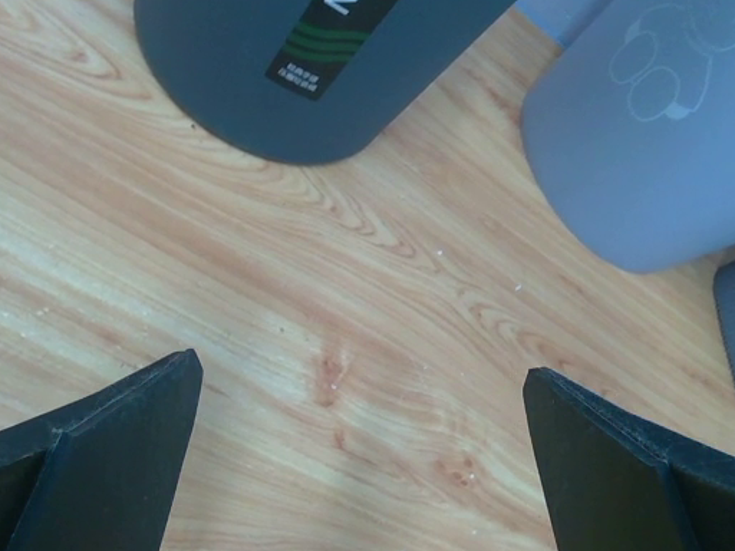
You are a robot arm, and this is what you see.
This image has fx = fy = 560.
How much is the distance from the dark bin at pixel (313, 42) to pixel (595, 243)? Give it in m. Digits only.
0.284
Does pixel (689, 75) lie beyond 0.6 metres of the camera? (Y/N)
N.
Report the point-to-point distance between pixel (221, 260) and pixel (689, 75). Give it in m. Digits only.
0.286
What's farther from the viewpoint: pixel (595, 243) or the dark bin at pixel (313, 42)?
pixel (595, 243)
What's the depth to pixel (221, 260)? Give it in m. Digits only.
0.274
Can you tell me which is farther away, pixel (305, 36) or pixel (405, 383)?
pixel (405, 383)
